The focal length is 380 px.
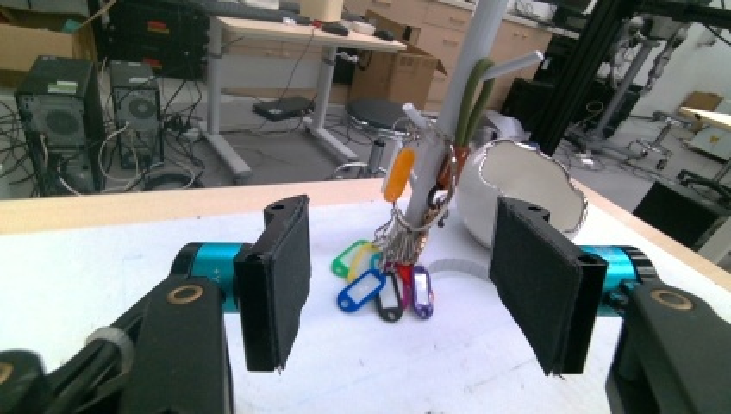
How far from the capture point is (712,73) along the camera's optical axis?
3.92 m

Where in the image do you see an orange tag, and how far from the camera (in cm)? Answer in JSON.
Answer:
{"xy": [395, 173], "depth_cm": 29.5}

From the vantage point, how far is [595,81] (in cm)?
327.4

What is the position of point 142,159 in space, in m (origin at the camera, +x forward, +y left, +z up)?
(1.495, 0.899, 0.190)

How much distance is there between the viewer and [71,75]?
127.7cm

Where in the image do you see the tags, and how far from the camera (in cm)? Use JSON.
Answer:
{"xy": [388, 280], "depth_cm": 33.1}

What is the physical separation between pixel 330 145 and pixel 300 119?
43.5 centimetres

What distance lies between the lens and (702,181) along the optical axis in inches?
120.12

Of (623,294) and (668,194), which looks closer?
(623,294)

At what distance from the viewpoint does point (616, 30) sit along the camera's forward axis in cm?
121.9

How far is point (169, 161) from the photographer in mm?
1581

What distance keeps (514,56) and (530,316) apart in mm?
3660

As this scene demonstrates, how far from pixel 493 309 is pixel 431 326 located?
74 mm

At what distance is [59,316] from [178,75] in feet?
8.48

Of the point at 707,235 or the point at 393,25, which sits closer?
the point at 707,235

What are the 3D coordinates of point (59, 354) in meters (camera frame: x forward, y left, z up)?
(0.230, 0.190, -0.091)

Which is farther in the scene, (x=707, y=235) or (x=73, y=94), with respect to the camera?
(x=707, y=235)

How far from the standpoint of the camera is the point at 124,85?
4.444 ft

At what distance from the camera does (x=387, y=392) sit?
25.9 centimetres
